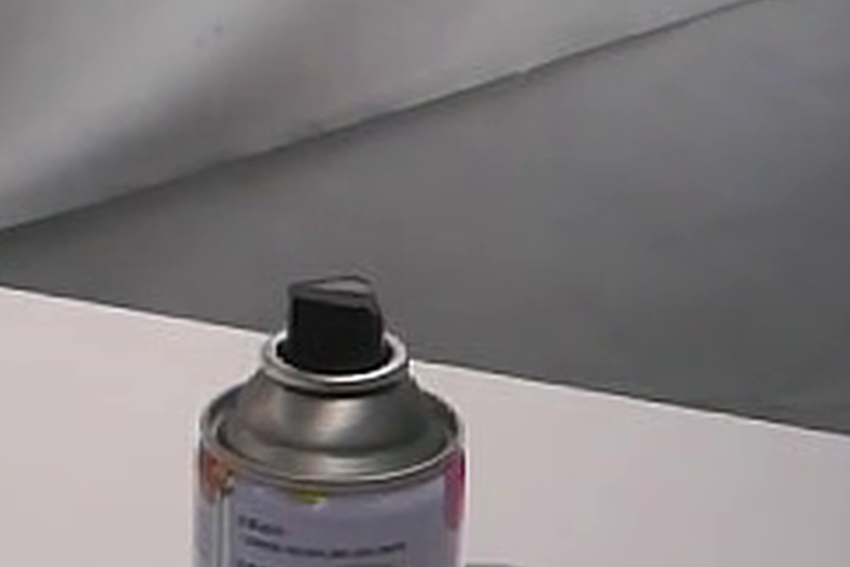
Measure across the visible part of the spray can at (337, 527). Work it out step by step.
True span ≈ 5.6 cm
Opposite edges: (193, 525), (459, 530)
Apparent span = √((459 - 193)² + (530 - 525)²) = 266 px
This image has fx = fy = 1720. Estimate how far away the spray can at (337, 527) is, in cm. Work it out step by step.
Distance = focal length × true span / apparent span = 1720 × 5.6 / 266 = 36.2 cm
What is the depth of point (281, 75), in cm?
100.5
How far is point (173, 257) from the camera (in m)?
1.069
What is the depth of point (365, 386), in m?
0.356
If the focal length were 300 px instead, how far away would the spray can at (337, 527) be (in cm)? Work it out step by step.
Distance = focal length × true span / apparent span = 300 × 5.6 / 266 = 6.3 cm
